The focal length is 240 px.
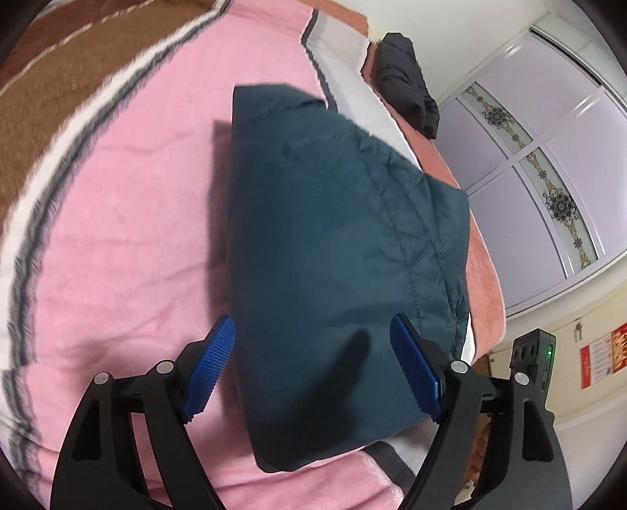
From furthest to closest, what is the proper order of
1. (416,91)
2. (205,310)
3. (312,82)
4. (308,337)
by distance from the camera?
(416,91) → (312,82) → (205,310) → (308,337)

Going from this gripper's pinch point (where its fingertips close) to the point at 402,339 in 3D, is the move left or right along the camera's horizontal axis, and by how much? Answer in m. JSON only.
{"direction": "right", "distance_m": 0.040}

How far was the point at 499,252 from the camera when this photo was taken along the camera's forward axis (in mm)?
1151

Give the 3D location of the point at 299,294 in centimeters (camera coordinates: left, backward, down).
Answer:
(0.6, -12.9, 2.1)

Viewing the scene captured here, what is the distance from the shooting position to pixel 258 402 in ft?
0.368

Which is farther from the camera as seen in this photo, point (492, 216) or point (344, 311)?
point (492, 216)

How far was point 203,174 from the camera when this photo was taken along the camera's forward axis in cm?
21.2

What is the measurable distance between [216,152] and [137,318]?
18.9 centimetres

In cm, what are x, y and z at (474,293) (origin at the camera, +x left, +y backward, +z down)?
(-40.1, -48.7, 9.2)

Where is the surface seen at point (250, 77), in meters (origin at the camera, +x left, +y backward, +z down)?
(0.109, -0.338, -0.322)

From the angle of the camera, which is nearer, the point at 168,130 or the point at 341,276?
the point at 341,276

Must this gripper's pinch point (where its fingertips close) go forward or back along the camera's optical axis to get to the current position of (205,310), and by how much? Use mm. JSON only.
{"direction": "forward", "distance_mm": 30}

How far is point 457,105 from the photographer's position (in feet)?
4.620

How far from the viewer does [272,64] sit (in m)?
0.416

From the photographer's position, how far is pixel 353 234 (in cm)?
14.7

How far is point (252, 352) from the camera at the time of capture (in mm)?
123

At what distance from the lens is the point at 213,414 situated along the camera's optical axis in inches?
5.33

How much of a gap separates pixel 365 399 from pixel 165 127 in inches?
12.20

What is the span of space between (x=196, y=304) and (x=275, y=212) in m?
0.089

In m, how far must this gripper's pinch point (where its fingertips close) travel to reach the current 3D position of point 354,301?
0.026

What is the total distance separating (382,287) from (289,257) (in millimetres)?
59

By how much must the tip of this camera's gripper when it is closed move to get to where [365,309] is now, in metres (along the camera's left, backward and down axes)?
(-0.031, -0.002, -0.004)

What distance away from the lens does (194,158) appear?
8.40 inches

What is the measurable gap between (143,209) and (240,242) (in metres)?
0.102

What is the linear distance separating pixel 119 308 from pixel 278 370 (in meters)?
0.117

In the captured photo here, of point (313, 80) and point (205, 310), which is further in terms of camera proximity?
point (313, 80)

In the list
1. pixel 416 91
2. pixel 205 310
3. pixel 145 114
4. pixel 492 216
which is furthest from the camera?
pixel 492 216
